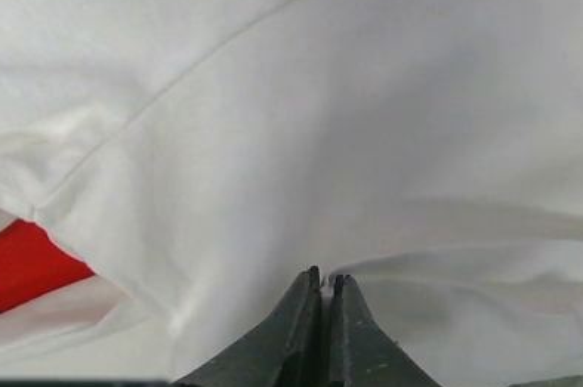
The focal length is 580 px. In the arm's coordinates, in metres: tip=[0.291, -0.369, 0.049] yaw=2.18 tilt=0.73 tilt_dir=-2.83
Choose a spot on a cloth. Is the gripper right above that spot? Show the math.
Cloth: pixel (518, 96)
Spot straight below the gripper: (318, 271)
Gap right in the picture: about 0.063 m
Gap up in the picture: about 0.050 m
Picture right, in the arm's axes = (cos(yaw), sin(yaw)) = (cos(2.18), sin(2.18)) = (-0.572, 0.820)
Picture up, in the arm's axes = (-sin(yaw), cos(yaw)) = (-0.820, -0.572)
Move = gap right * picture right + gap up * picture up = 0.063 * (-0.572, 0.820) + 0.050 * (-0.820, -0.572) = (-0.077, 0.023) m
New position = tip + move = (0.291, -0.369) + (-0.077, 0.023) = (0.214, -0.346) m
Length of the move = sqrt((-0.077)^2 + 0.023^2) = 0.080 m
Lined up (within 0.02 m)? 0.080 >= 0.02, so no
